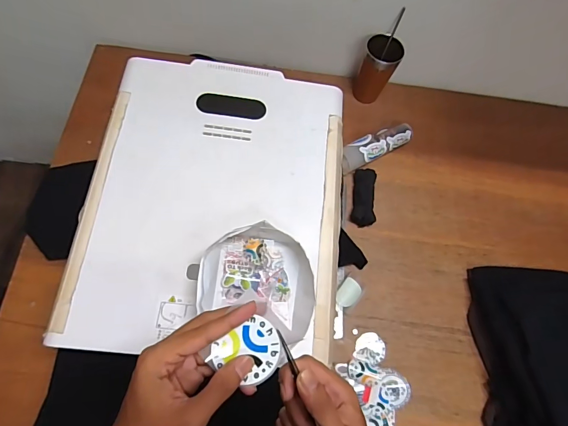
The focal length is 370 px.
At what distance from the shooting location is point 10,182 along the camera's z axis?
155.6 centimetres

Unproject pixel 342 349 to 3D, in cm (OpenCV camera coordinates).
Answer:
(11.0, 25.6, 70.1)

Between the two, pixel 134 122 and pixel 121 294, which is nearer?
pixel 121 294

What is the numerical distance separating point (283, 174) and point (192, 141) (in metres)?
0.165

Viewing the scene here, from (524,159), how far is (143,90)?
85.4 cm

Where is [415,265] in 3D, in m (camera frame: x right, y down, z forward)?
(0.276, 0.110, 0.785)

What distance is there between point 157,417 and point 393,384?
51.6 centimetres

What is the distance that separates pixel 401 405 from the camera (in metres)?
0.676

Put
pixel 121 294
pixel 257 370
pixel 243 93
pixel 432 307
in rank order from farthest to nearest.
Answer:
1. pixel 432 307
2. pixel 243 93
3. pixel 121 294
4. pixel 257 370

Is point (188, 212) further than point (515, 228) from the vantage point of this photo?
No

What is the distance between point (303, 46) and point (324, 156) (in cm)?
51.0

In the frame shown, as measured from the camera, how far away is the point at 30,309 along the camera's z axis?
0.676m

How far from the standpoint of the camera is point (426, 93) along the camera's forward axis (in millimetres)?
940

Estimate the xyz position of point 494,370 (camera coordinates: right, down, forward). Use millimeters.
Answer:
(388, 292, 690)

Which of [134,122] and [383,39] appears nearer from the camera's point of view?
[134,122]

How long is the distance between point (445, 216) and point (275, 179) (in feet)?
1.409

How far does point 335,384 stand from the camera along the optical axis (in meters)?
0.345

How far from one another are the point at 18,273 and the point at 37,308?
7.2 centimetres

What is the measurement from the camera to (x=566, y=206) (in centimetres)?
85.5

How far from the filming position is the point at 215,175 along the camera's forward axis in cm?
62.2

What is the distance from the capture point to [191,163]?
24.56 inches

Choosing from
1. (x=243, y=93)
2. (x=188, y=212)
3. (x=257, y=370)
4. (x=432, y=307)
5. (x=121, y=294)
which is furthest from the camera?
(x=432, y=307)

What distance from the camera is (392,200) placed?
32.38 inches
